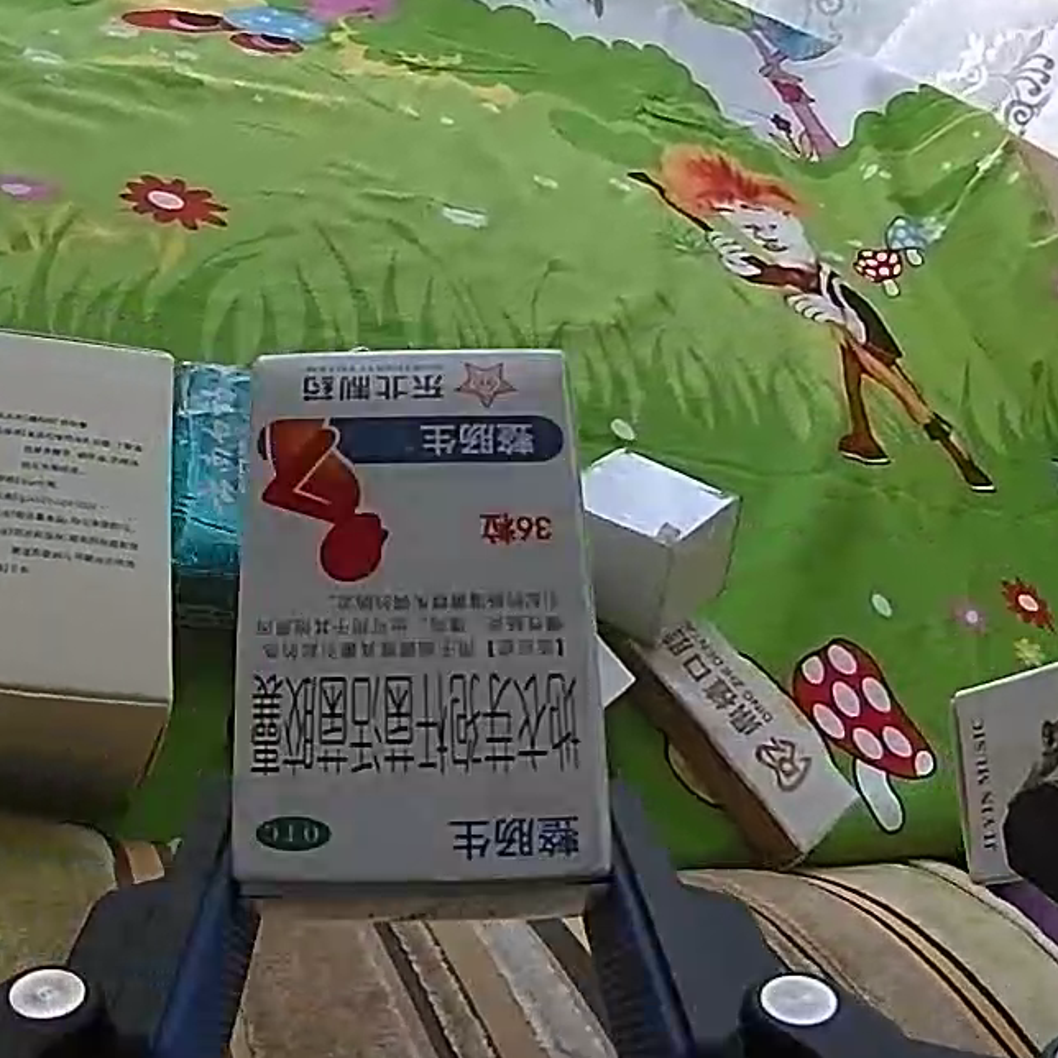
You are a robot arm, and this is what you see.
Q: How far is the white medicine box near (416,615) from the cream box near (50,587)? Round it.
A: 4 inches
Q: The white medicine box near (416,615) vs the cream box near (50,587), which is nearer the lens?
A: The white medicine box
